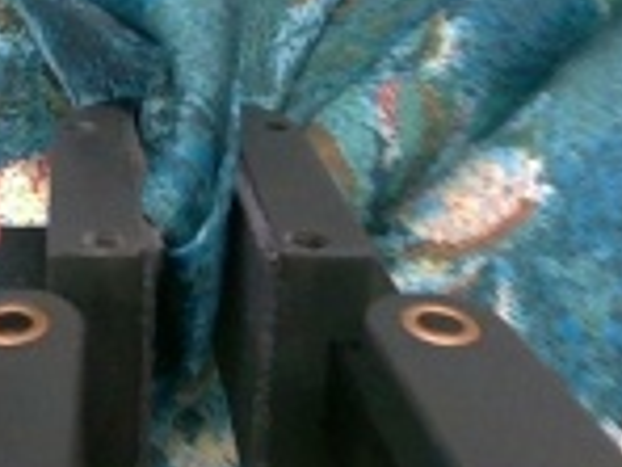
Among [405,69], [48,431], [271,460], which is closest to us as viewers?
[48,431]

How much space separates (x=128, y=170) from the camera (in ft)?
0.288

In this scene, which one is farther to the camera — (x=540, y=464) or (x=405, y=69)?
(x=405, y=69)

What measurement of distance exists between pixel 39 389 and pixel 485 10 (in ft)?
0.223

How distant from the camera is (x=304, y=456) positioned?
0.266 feet

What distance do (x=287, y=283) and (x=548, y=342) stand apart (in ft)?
0.107

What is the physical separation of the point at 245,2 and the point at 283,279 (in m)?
0.049

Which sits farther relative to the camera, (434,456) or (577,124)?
(577,124)

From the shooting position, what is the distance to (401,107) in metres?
0.103

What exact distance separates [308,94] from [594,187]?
0.031 metres

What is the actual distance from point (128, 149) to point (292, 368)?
0.094 feet

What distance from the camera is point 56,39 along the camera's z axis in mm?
110

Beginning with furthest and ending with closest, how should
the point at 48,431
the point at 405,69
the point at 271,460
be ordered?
the point at 405,69, the point at 271,460, the point at 48,431

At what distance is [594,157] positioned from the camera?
0.345 ft

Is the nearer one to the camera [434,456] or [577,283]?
[434,456]

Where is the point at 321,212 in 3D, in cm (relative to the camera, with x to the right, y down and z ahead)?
(0.1, -0.2, 8.3)

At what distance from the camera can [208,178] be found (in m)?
0.096

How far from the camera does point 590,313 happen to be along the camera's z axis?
9.9 cm

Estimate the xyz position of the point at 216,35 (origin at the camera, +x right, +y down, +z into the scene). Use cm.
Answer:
(-1.1, -2.3, 10.4)

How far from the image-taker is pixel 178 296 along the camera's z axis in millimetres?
89

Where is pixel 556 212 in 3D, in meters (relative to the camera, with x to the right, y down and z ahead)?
(0.024, -0.003, 0.103)

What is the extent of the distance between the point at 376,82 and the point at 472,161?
1.4 centimetres

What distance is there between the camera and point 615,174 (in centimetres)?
10.4
